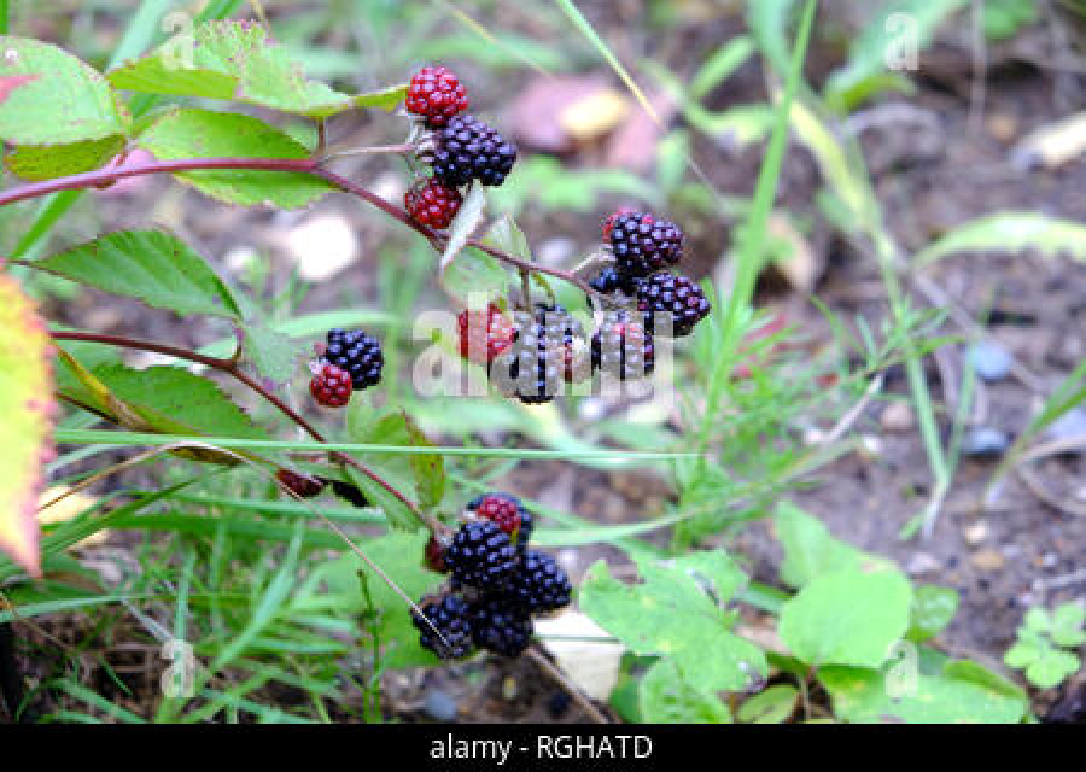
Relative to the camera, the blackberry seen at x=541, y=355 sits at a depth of 13.1 inches.
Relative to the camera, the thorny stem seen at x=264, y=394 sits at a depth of 13.8 inches.
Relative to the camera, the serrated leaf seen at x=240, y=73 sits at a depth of 12.5 inches.
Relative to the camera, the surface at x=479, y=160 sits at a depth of 12.7 inches.
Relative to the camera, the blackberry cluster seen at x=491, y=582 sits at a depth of 14.4 inches.
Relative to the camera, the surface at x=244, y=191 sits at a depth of 13.1 inches.
